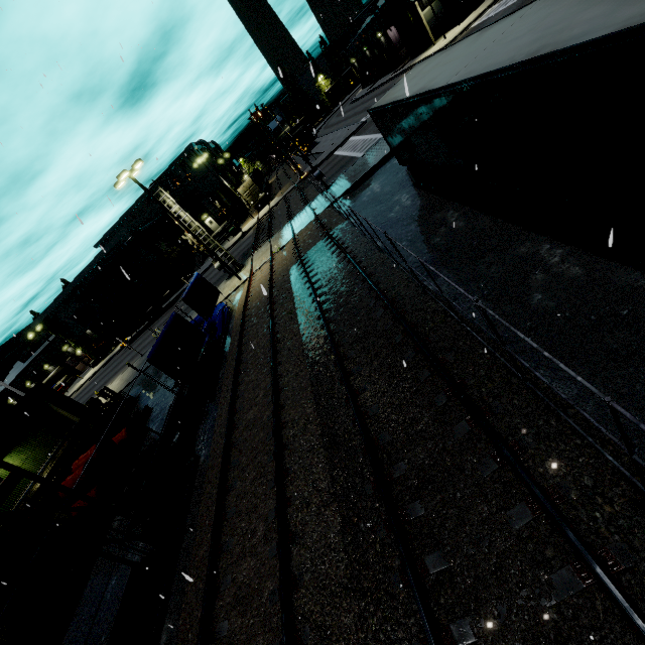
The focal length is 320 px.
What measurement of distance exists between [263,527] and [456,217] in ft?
36.3

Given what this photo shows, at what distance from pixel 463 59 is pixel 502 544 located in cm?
1058

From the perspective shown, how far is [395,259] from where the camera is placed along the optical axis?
11531 mm

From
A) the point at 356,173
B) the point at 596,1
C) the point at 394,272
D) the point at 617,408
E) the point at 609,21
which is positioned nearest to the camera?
the point at 617,408

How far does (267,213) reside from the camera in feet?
137

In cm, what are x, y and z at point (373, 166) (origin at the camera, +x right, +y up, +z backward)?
(345, 1055, -2186)

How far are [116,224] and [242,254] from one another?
175 feet

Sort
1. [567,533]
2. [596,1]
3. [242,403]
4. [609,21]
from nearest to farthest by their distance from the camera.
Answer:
[567,533], [609,21], [596,1], [242,403]

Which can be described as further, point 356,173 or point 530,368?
point 356,173

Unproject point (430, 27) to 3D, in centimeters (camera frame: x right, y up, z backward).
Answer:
(1561, 4248, -4647)

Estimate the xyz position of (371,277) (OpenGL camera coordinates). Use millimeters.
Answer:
(1736, 1593, -11453)

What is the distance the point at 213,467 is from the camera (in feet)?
33.3

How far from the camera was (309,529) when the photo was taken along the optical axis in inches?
249

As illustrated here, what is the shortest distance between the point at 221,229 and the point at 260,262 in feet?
109

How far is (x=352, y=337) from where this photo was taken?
979 cm

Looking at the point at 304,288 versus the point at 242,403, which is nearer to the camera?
the point at 242,403

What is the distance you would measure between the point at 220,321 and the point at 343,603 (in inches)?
674

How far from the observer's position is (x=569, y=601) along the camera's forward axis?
356 cm

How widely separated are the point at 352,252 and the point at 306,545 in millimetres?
10940

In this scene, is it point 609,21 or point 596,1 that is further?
point 596,1

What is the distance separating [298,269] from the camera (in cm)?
1741

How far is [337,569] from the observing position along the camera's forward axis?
5.53 metres

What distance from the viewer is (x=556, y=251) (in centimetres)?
748
